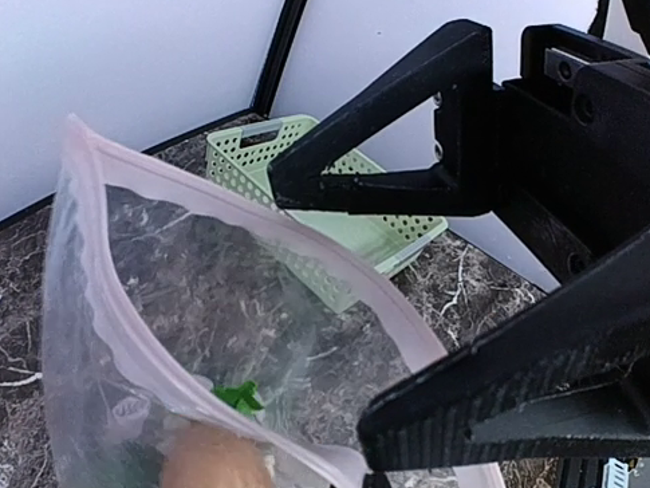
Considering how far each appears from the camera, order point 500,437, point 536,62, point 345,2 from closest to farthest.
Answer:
point 500,437 → point 536,62 → point 345,2

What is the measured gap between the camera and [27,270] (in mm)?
437

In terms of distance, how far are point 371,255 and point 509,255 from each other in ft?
1.056

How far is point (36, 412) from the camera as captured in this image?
33.7 centimetres

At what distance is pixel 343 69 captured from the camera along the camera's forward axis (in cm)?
80.8

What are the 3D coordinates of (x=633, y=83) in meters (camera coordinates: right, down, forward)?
(0.067, -0.035, 0.080)

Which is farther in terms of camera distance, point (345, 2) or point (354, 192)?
point (345, 2)

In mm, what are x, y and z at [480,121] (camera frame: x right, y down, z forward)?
(49, -39, 136)

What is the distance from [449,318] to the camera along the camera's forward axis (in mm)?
604

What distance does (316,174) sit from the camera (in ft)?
0.431

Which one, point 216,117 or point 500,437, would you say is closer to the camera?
point 500,437

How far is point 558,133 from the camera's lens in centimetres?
11.2

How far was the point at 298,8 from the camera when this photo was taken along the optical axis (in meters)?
0.775

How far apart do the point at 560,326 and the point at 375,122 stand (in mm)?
85

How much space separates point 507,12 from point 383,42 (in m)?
0.222

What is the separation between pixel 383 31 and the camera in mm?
739

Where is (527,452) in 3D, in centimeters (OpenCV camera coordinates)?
(3.6, 3.8, 7.2)

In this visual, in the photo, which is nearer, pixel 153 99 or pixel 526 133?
pixel 526 133

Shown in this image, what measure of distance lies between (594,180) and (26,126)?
0.565 m

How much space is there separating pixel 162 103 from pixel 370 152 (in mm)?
390

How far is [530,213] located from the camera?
13.6 centimetres

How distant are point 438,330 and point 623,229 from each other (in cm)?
50.5

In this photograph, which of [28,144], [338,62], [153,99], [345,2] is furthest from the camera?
[338,62]
